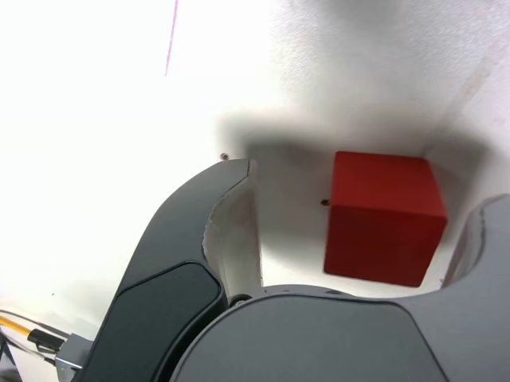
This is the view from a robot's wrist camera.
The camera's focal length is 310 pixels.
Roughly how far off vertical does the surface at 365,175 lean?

0 degrees

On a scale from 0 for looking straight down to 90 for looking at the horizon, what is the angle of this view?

39 degrees

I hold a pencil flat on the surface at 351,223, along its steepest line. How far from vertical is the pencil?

86 degrees

